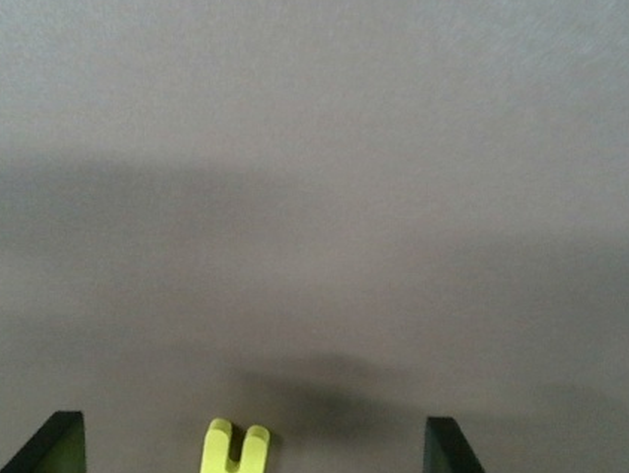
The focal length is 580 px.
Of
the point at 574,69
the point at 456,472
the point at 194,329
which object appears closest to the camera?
the point at 456,472

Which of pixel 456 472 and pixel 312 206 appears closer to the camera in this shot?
pixel 456 472

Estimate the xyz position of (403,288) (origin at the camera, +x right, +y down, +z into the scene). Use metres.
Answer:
(0.031, 0.018, 0.204)

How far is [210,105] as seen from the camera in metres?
0.19

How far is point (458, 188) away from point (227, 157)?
7.9cm

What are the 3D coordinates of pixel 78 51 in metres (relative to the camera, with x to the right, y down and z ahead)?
(-0.080, -0.062, 0.190)

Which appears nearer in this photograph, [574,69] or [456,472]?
[456,472]

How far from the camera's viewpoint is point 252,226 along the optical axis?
201 mm

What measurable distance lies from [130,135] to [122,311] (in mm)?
64

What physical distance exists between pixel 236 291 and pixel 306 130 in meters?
0.06

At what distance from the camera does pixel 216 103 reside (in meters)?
0.19

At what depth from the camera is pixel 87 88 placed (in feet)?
0.63

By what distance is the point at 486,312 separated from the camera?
0.20m

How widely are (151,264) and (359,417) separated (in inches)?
3.73

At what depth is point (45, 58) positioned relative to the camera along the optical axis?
19.1 cm

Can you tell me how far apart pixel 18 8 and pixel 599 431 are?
25.2 cm

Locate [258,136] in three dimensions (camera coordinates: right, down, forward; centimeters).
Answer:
(-1.9, -3.4, 19.4)

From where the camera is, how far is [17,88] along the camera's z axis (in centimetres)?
19.4

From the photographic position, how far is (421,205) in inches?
7.76

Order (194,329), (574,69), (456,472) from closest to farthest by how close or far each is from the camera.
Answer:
(456,472), (574,69), (194,329)

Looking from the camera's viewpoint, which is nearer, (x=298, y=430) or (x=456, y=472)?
(x=456, y=472)

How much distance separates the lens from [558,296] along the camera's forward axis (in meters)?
0.20

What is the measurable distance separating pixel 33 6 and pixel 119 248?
3.41 inches
